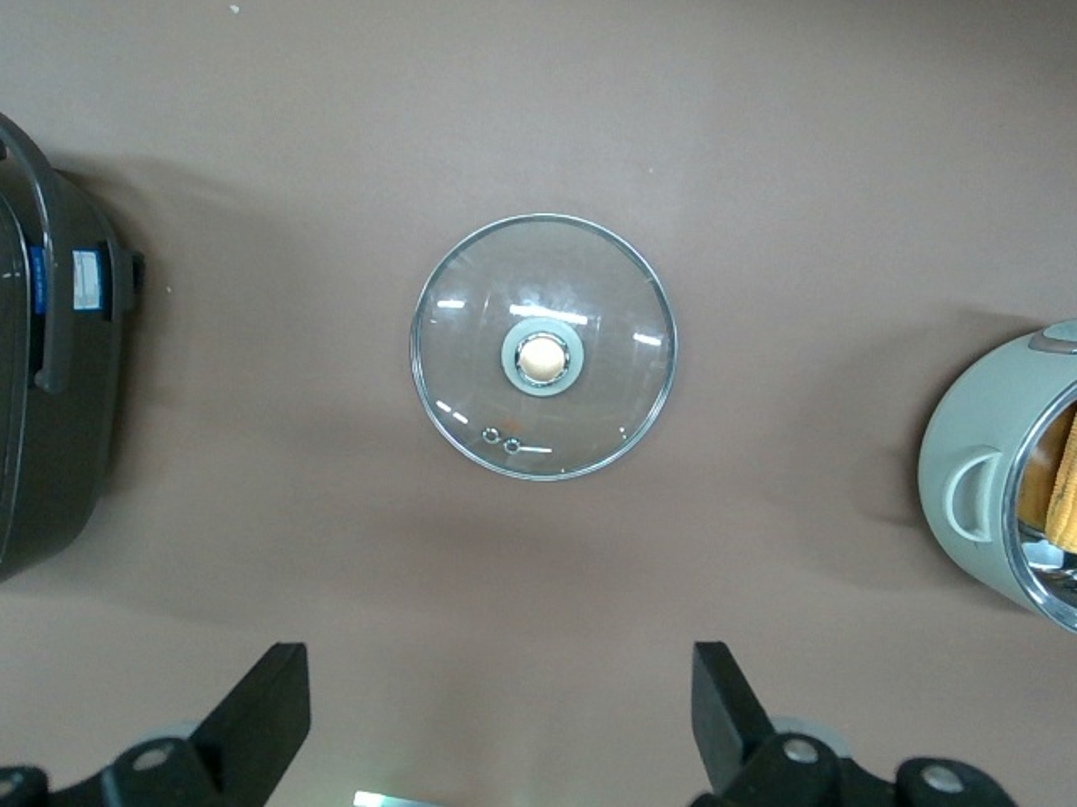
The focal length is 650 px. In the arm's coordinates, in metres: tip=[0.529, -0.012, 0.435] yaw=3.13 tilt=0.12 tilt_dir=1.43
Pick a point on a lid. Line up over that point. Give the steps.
Lid: pixel (544, 332)
Spot straight below the gripper: (538, 386)
Error right in the image ≈ 0.005 m
Error up in the image ≈ 0.046 m
Image right, in the arm's axes = (cos(yaw), sin(yaw)) = (cos(3.13), sin(3.13)) = (-1.000, 0.012)
Image up, in the arm's axes = (-sin(yaw), cos(yaw)) = (-0.012, -1.000)
Move = error right * image right + error up * image up = 0.005 * (-1.000, 0.012) + 0.046 * (-0.012, -1.000) = (-0.006, -0.046) m
New position = tip + move = (0.529, -0.012) + (-0.006, -0.046) = (0.523, -0.058) m
Distance to move = sqrt((-0.006)^2 + (-0.046)^2) = 0.046 m
Lined up already (within 0.02 m)? 0.046 >= 0.02, so no
